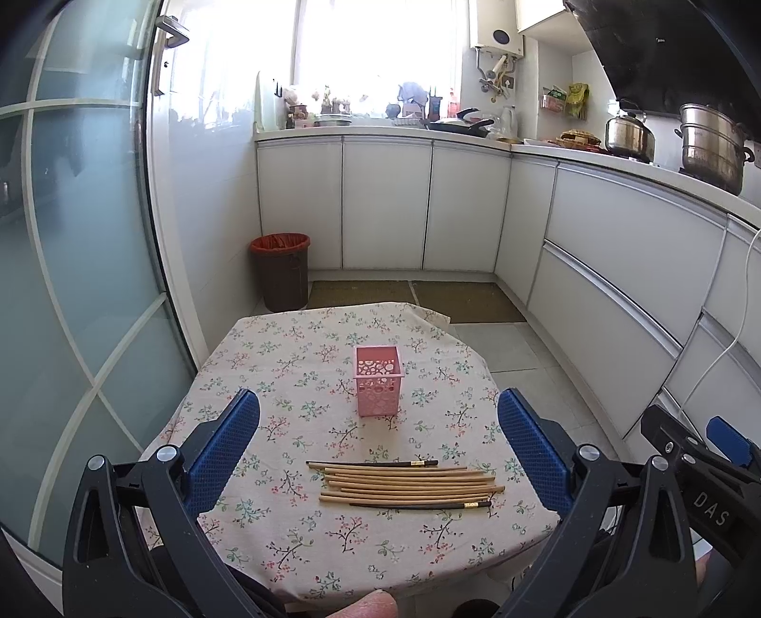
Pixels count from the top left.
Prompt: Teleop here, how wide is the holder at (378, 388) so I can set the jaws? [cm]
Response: The span of the holder at (378, 388) from edge to edge is 7.0 centimeters.

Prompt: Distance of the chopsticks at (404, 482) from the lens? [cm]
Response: Seen from the camera, the chopsticks at (404, 482) lies at a depth of 37.1 centimeters.

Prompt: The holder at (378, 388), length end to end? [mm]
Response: At full length, the holder at (378, 388) measures close to 123 millimeters.

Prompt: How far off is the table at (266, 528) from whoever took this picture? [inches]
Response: The table at (266, 528) has a depth from the camera of 11.4 inches.

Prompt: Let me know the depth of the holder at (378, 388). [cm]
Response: Seen from the camera, the holder at (378, 388) lies at a depth of 44.5 centimeters.

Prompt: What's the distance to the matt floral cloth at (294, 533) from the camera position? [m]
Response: The distance from the camera to the matt floral cloth at (294, 533) is 0.291 meters.

